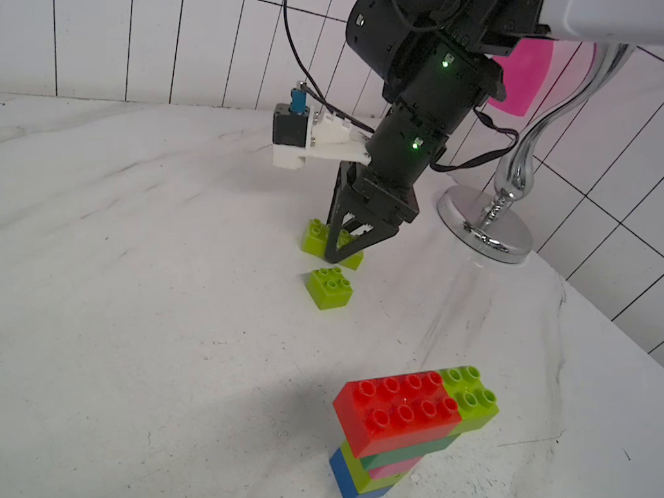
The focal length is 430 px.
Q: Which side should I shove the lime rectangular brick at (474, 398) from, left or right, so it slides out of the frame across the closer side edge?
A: Left
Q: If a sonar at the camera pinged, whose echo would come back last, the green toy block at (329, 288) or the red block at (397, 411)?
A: The green toy block
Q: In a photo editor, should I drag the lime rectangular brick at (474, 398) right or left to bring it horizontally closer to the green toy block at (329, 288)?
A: Left
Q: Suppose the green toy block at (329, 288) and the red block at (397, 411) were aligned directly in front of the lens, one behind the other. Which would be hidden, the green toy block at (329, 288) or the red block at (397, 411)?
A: The green toy block
